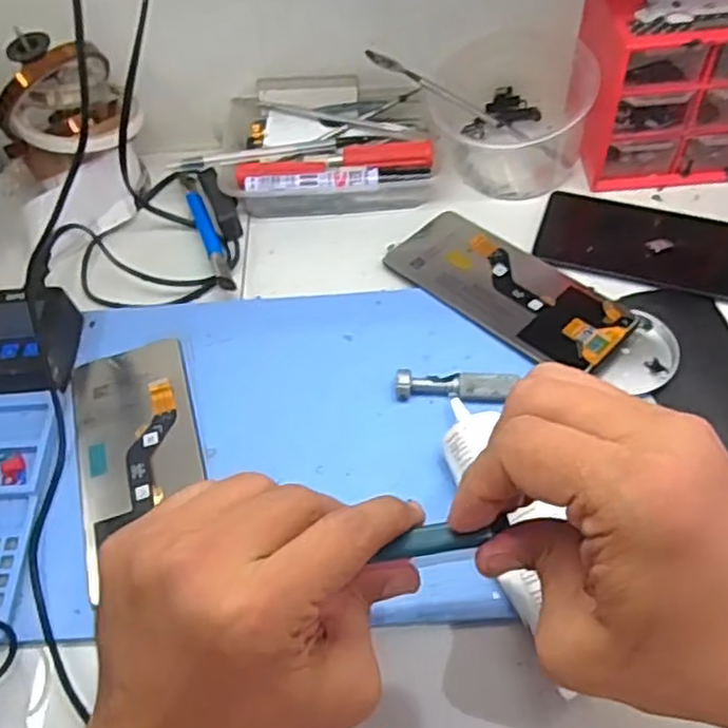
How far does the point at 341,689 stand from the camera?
24.5 cm

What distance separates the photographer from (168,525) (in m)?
0.245

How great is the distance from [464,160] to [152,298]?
0.260m

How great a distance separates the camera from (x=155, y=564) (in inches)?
9.02

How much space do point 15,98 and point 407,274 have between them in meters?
0.298

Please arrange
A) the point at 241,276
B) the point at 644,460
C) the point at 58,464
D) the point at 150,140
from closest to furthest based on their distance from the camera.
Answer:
the point at 644,460
the point at 58,464
the point at 241,276
the point at 150,140

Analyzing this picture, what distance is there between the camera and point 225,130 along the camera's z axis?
0.588 meters

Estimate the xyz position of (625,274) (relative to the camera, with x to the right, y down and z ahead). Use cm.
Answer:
(17.6, -6.0, 48.9)

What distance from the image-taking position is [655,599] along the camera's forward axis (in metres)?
0.199

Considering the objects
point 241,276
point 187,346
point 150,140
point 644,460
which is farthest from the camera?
point 150,140

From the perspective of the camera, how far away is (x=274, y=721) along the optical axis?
0.224 meters

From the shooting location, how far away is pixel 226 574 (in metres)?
0.224

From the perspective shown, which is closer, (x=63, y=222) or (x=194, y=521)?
(x=194, y=521)

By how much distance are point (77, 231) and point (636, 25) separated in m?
0.406

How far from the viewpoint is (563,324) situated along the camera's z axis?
46.1 cm

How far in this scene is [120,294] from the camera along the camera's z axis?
20.25 inches

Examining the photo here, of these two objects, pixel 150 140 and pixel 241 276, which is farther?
pixel 150 140

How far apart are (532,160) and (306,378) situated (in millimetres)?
249

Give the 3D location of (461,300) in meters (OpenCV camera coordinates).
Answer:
(0.065, -0.042, 0.483)

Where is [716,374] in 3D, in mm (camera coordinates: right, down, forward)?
(216, 6, 444)

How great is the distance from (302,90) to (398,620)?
410 mm

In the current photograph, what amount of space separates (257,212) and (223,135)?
0.276 feet
